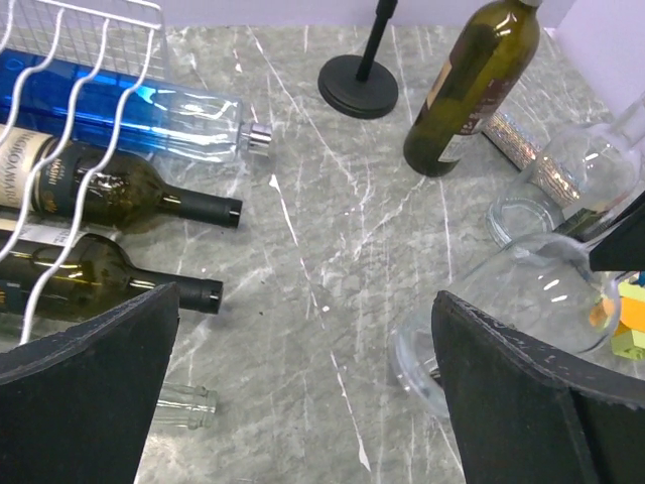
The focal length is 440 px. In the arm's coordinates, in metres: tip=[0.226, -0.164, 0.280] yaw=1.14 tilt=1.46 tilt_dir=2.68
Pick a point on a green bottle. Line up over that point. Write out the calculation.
Green bottle: at (475, 81)
Where the gripper would land: (241, 430)
Offset right in the picture ≈ 0.188 m
Offset up in the picture ≈ 0.311 m
Picture right, in the arm's axes = (cos(yaw), sin(yaw)) = (cos(1.14), sin(1.14)) = (0.418, 0.909)
Picture up, in the arm's axes = (-sin(yaw), cos(yaw)) = (-0.909, 0.418)
Move = offset right × picture right + offset up × picture up = 0.188 × (0.418, 0.909) + 0.311 × (-0.909, 0.418) = (-0.204, 0.301) m
New position = tip + move = (0.226, -0.164) + (-0.204, 0.301) = (0.022, 0.137) m
Distance to move = √((-0.204)² + 0.301²) = 0.364 m
Lined up already (within 0.02 m)? 0.364 ≥ 0.02, so no
